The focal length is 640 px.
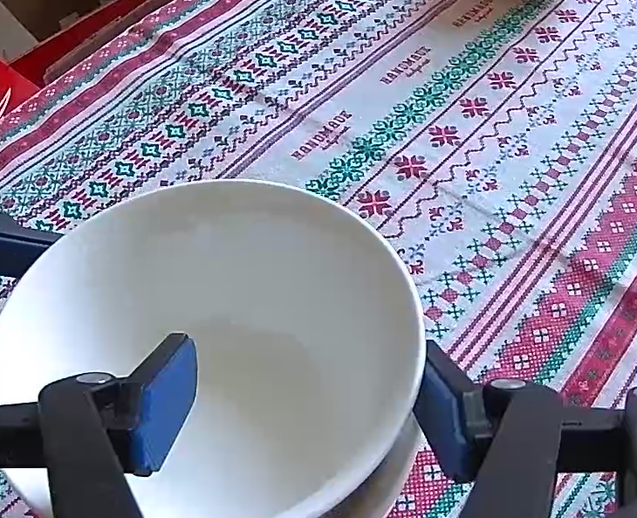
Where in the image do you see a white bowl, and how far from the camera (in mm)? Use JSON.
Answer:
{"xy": [254, 300], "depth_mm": 173}

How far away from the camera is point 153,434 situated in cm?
10.2

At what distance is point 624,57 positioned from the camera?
351 millimetres

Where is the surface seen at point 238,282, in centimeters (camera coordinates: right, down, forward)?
(-2.1, 0.6, 17.4)

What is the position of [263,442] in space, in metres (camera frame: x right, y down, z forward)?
(-0.014, 0.047, 0.162)

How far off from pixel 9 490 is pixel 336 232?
0.181 m

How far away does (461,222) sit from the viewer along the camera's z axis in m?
0.294

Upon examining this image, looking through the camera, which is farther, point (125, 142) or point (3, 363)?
point (125, 142)

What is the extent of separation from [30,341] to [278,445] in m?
0.068

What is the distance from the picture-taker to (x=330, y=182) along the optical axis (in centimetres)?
31.6

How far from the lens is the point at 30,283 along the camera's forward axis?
156 millimetres

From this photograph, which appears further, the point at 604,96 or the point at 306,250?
the point at 604,96

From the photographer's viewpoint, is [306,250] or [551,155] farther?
[551,155]

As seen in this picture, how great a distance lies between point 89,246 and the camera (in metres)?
0.166

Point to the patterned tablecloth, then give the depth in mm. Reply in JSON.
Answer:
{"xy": [541, 145], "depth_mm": 317}

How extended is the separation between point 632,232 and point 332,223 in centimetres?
18.8

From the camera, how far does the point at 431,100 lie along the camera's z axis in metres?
0.342

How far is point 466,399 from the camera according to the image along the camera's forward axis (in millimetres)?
111

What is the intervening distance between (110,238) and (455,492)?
0.492 feet
